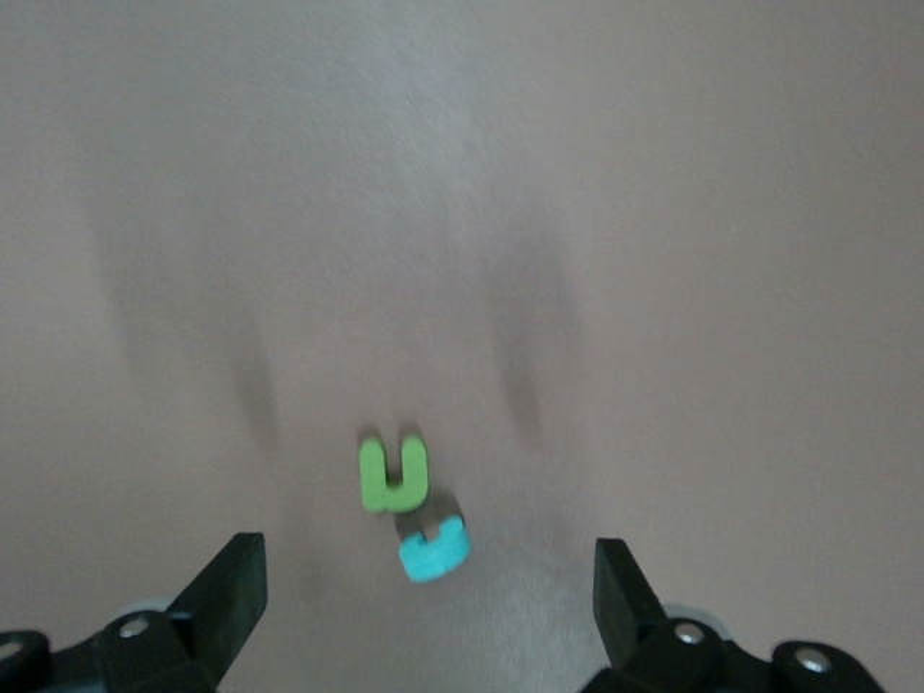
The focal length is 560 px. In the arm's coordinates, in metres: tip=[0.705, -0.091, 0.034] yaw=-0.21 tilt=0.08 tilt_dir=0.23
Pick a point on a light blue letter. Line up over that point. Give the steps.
Light blue letter: pixel (435, 550)
Where the gripper would land: (431, 533)
Error right in the image ≈ 0.001 m
Error up in the image ≈ -0.004 m
Image right, in the arm's axes = (cos(yaw), sin(yaw)) = (cos(-0.21), sin(-0.21)) = (0.978, -0.208)
Image up, in the arm's axes = (-sin(yaw), cos(yaw)) = (0.208, 0.978)
Move = error right * image right + error up * image up = 0.001 * (0.978, -0.208) + (-0.004) * (0.208, 0.978) = (0.000, -0.004) m
Goal = tip + move = (0.705, -0.091) + (0.000, -0.004) = (0.705, -0.095) m
Distance to move = sqrt(0.000^2 + (-0.004)^2) = 0.004 m
Already lined up (within 0.02 m)? 0.004 < 0.02, so yes
